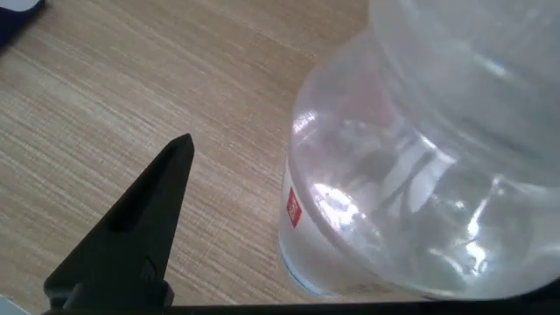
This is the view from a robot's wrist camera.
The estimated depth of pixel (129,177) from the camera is 20.2 centimeters.
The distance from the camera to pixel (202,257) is 18.7 centimeters.
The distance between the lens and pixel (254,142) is 21.8 centimeters.
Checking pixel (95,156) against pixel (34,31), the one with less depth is pixel (95,156).
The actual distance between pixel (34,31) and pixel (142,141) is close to 14.0 centimeters.
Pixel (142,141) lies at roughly 21.2 centimeters from the camera.
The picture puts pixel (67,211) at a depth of 19.1 centimeters.
